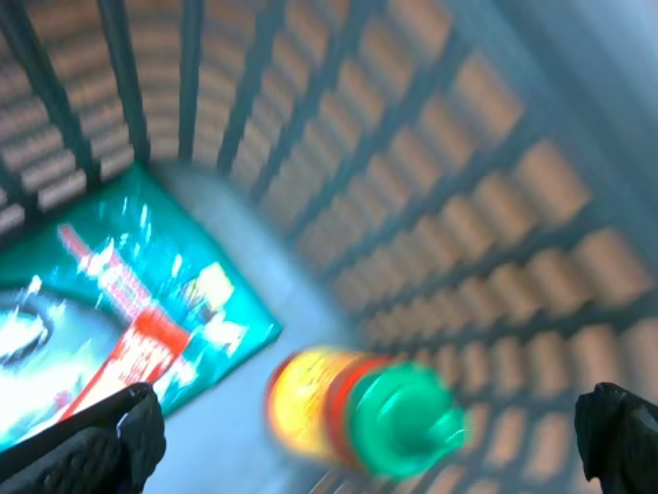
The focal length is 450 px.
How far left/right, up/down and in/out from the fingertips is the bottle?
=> 0.4 cm to the left; 6.0 cm down; 5.4 cm forward
